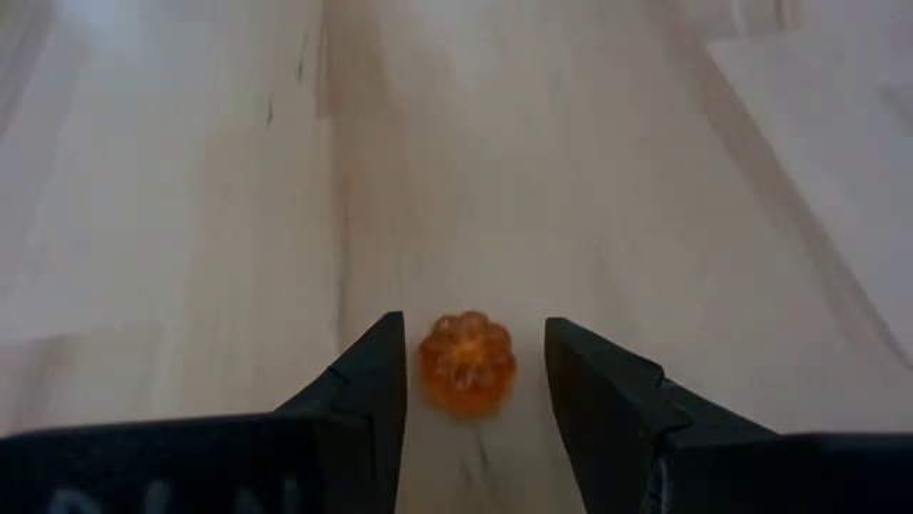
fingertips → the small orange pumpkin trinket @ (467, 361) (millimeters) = 10
